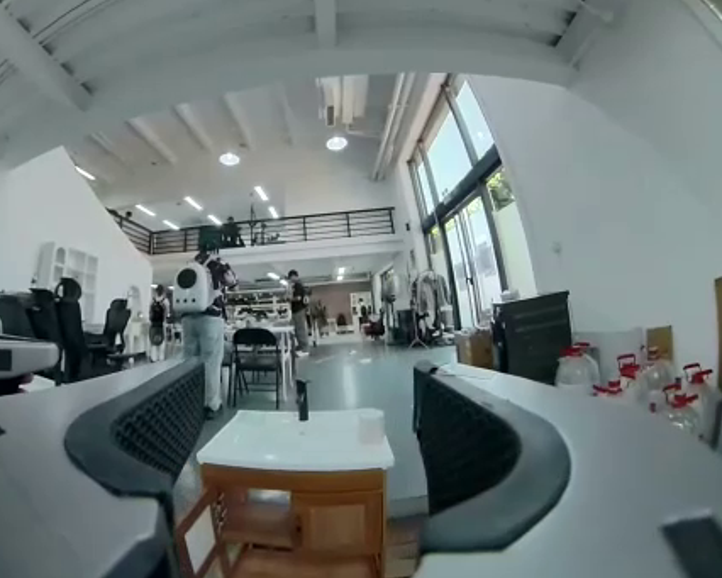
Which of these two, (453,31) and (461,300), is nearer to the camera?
(453,31)

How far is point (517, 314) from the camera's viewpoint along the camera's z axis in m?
1.741

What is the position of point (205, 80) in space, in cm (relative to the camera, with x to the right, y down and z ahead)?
(-87.8, -122.2, 101.0)

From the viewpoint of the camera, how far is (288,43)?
1038 millimetres

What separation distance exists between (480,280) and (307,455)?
3.980m

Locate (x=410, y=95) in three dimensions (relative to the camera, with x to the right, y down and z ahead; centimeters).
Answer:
(115.2, -366.8, 418.2)

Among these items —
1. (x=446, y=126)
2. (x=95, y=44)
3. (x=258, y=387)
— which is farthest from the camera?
(x=446, y=126)

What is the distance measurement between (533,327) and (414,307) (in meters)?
3.494

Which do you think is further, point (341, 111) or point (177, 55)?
point (341, 111)

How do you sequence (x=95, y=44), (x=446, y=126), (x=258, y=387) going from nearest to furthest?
1. (x=95, y=44)
2. (x=258, y=387)
3. (x=446, y=126)

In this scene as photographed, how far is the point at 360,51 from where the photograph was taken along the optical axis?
3.567ft

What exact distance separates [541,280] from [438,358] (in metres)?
2.037

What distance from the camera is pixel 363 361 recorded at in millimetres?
4368

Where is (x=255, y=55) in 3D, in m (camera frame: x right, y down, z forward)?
(-0.561, -1.353, 1.015)

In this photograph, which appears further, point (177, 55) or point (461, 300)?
point (461, 300)

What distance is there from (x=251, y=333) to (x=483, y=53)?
2.869 m

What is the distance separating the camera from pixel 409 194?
6.022m

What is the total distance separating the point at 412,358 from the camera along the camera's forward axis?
430.9 centimetres

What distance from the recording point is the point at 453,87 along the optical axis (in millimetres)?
3585

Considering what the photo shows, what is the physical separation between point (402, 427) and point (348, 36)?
2.690m

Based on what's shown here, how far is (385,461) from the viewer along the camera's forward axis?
71.4 centimetres

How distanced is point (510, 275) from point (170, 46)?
168.60 inches

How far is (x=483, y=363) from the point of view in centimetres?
284.7
